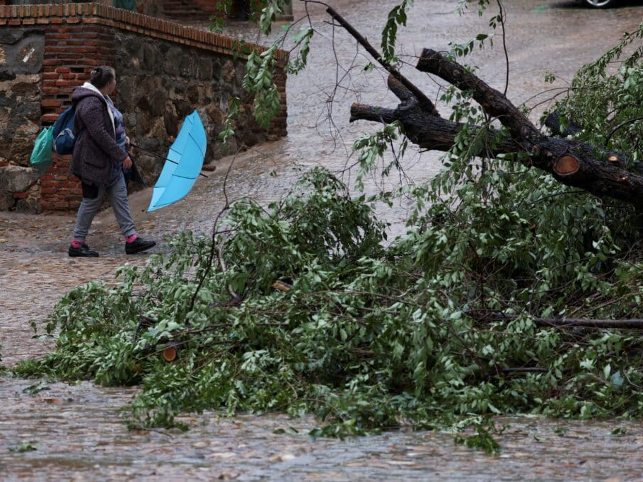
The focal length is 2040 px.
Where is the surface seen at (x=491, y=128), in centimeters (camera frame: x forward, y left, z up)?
(1130, -95, 63)

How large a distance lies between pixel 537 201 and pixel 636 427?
3.87 m

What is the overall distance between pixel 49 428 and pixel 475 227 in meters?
3.61

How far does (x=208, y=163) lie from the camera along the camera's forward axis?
2351cm

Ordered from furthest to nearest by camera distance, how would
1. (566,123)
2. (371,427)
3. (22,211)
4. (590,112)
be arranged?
1. (22,211)
2. (590,112)
3. (566,123)
4. (371,427)

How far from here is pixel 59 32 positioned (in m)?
20.1

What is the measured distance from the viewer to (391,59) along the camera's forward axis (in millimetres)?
10985

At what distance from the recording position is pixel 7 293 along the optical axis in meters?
14.6

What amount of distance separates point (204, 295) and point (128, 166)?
7602mm

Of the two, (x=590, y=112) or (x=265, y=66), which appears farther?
(x=590, y=112)

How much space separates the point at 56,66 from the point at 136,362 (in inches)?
418

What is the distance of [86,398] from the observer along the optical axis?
912 centimetres

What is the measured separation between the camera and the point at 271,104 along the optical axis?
11109 millimetres

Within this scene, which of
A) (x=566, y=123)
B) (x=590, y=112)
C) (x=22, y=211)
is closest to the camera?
(x=566, y=123)

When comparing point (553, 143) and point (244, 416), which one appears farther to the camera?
point (553, 143)

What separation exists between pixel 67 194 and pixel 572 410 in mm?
12677

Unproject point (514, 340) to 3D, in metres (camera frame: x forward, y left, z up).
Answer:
(9.31, -0.88, -0.45)

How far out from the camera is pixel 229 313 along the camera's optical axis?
33.1 ft

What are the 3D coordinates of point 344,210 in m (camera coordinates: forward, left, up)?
(12.56, -0.14, 0.19)

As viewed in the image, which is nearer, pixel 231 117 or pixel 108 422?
pixel 108 422

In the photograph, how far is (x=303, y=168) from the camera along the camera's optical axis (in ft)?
71.7

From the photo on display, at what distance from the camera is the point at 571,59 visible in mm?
29224

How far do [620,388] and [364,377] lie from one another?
1129mm
